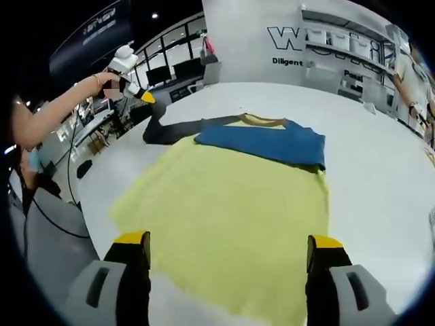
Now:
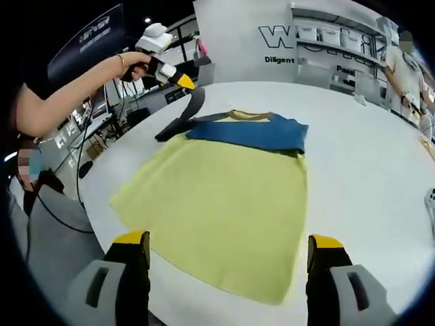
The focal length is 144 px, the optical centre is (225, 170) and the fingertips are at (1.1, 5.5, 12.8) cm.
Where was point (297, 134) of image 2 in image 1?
[315, 146]
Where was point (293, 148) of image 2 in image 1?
[314, 163]
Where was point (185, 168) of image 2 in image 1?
[192, 175]
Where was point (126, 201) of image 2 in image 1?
[126, 210]
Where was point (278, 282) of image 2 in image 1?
[298, 304]
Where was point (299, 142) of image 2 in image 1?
[319, 156]
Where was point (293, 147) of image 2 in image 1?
[314, 162]
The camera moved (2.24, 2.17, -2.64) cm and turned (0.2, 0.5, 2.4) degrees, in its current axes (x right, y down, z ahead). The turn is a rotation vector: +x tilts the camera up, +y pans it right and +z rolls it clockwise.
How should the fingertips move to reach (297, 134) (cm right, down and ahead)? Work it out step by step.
Same point in image 1: (315, 146)
Lens distortion: too large to triangulate
Estimated depth ≈ 28.7 cm
Right of the camera ≈ 16.2 cm
Down from the camera ≈ -8.1 cm
From the fingertips = (right, down, depth) - fingertips = (16.2, -8.1, 28.7) - (1.1, 5.5, 12.8) = (15.1, -13.6, 15.9) cm
If I closed now, would that point be between the fingertips? no
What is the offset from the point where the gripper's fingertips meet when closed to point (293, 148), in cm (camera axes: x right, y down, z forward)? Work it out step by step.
Same point in image 1: (314, 163)
Lens distortion: too large to triangulate
Estimated depth ≈ 24.9 cm
Right of the camera ≈ 13.0 cm
Down from the camera ≈ -4.2 cm
From the fingertips = (right, down, depth) - fingertips = (13.0, -4.2, 24.9) - (1.1, 5.5, 12.8) = (11.9, -9.7, 12.1) cm
If I closed now, would that point be between the fingertips? no
